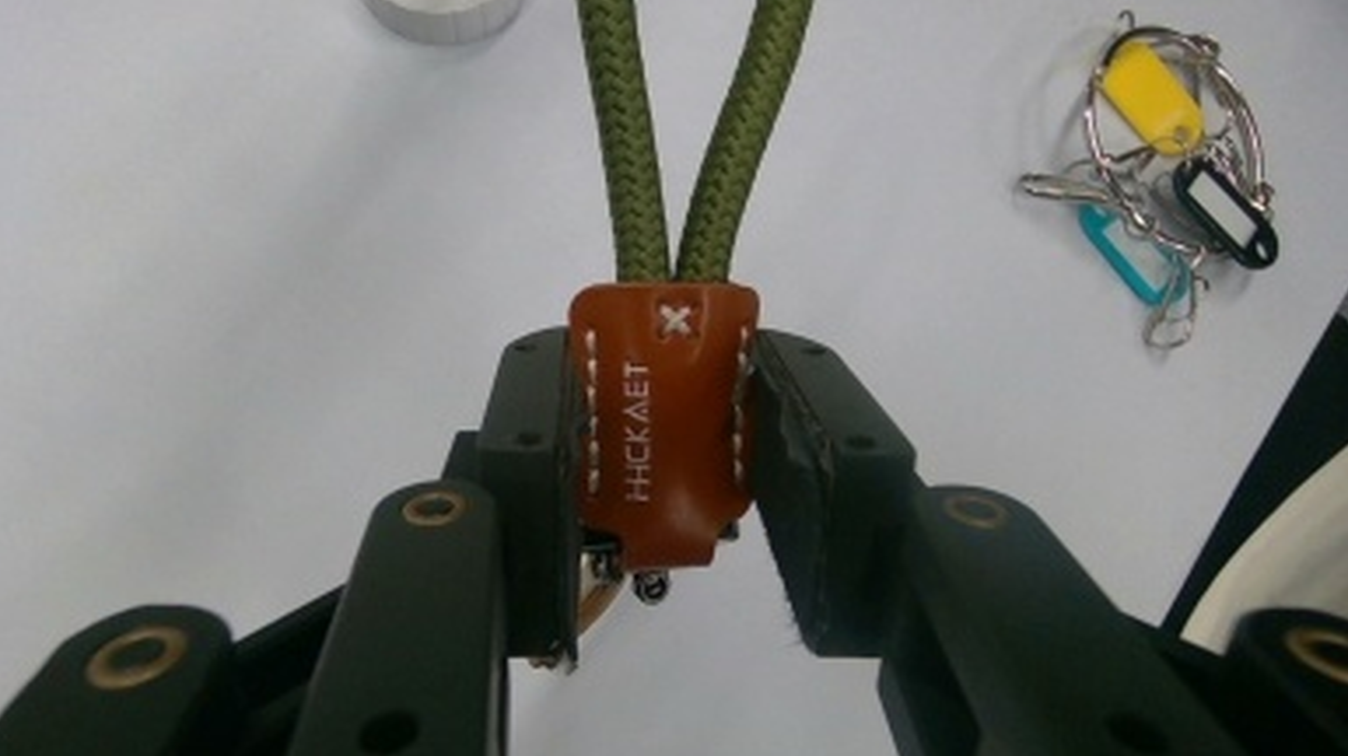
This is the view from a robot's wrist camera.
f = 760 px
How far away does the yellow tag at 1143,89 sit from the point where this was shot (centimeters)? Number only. 27.8
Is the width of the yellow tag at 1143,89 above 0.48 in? Yep
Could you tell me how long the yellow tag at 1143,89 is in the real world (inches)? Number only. 1.8
